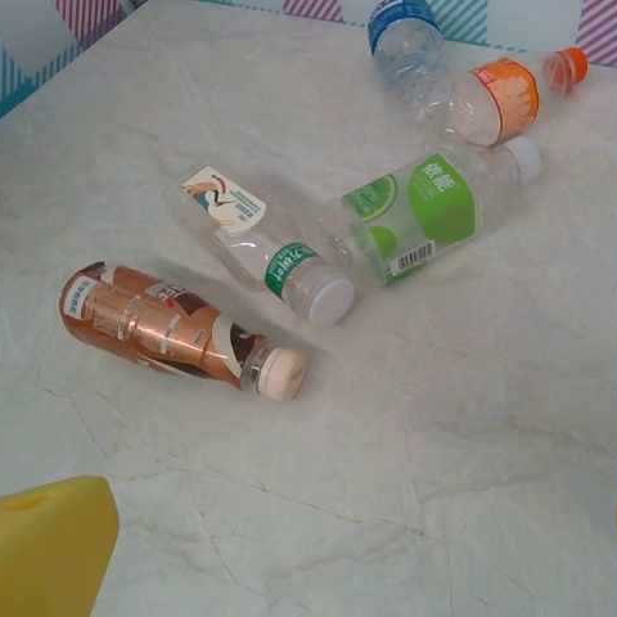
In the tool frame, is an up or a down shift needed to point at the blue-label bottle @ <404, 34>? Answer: Up.
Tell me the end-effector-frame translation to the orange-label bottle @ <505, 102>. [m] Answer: Right by 0.107 m, up by 0.046 m, forward by 0.338 m.
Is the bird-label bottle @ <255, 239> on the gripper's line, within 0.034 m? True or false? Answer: False.
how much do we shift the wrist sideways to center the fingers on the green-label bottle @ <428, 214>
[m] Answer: Right by 0.043 m.
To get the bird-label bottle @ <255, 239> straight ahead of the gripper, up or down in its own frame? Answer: Down.
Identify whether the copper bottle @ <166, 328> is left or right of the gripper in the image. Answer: Left.
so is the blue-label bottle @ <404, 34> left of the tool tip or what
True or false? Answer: False.
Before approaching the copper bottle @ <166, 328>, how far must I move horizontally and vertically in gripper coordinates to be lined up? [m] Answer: Left by 0.121 m, down by 0.076 m.
